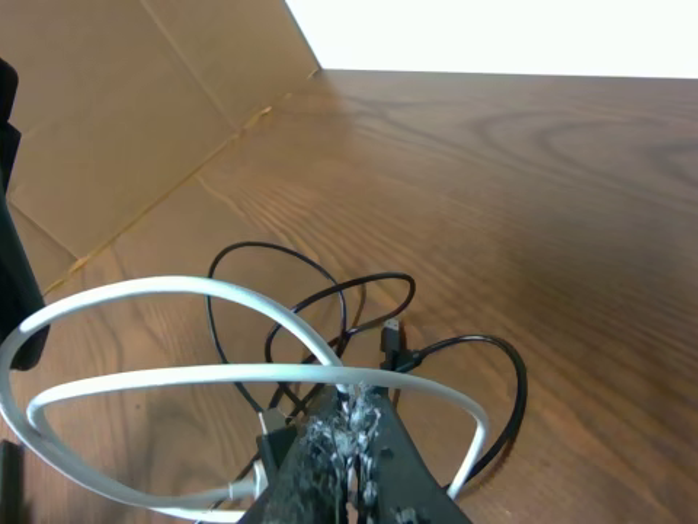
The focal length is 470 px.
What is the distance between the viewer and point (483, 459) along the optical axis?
28.9cm

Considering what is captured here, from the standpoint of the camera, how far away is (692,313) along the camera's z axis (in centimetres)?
29.2

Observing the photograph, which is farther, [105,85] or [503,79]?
[105,85]

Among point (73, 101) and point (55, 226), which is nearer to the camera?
point (73, 101)

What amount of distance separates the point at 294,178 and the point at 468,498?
1.647 ft

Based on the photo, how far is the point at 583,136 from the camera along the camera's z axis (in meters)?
0.45

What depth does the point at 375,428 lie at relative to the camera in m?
0.08

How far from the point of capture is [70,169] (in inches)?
31.32

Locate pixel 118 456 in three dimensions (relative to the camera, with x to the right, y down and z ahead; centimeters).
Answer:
(-22.4, 18.9, 45.1)

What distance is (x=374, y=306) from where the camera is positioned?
0.43 metres

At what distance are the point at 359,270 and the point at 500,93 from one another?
29.0cm

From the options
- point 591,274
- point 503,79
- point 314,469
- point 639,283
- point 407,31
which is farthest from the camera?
point 407,31

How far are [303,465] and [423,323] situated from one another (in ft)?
1.08

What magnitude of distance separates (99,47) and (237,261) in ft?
1.55

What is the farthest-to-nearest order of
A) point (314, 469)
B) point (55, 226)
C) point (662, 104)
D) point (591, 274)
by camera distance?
point (55, 226) > point (662, 104) > point (591, 274) > point (314, 469)

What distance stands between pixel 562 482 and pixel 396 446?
24.3cm

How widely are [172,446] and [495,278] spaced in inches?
12.70

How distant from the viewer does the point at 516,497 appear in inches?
10.57

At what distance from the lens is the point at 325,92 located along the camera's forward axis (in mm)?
863

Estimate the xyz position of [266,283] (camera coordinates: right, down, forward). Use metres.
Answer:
(-0.093, 0.024, 0.532)

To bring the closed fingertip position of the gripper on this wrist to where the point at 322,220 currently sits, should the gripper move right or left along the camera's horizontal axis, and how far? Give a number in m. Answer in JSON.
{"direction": "left", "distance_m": 0.030}

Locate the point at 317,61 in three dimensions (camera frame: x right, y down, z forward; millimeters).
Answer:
(-64, -408, 956)

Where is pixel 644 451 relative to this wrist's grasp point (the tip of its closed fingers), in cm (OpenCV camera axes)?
(16.1, 6.7, 16.0)

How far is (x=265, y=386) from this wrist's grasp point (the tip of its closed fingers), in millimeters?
344

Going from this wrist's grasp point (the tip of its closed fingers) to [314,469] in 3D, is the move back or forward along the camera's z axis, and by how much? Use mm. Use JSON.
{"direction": "back", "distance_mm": 27}

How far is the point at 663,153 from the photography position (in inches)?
15.31

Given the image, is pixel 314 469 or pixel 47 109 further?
pixel 47 109
